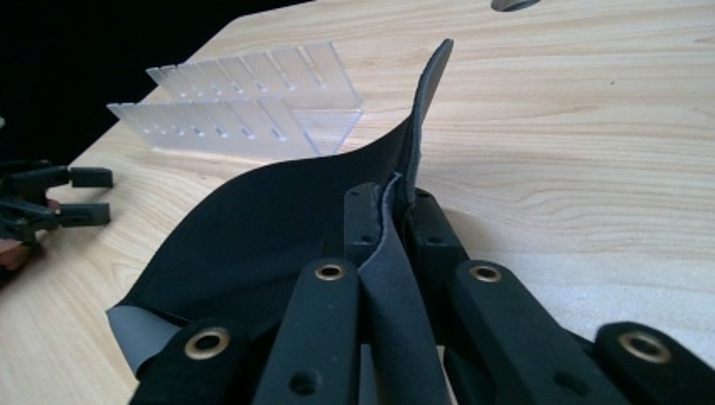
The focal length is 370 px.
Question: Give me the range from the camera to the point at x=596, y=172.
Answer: 19.2cm

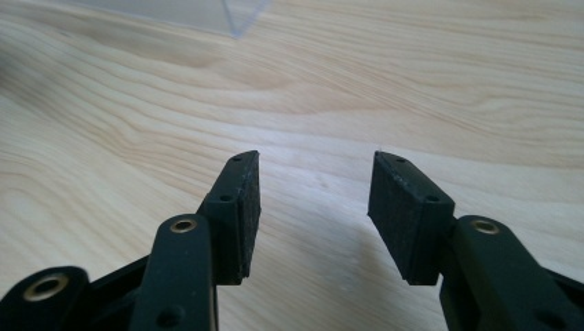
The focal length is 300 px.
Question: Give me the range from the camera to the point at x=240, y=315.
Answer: 11.7cm

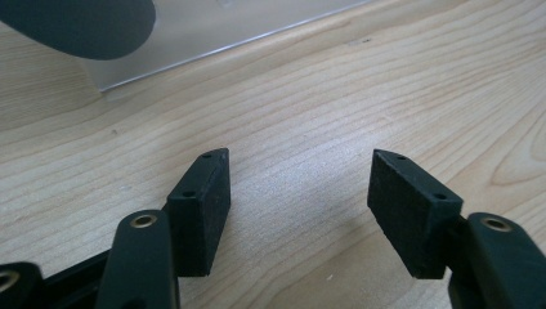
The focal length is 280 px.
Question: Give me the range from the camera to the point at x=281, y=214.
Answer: 15.3cm

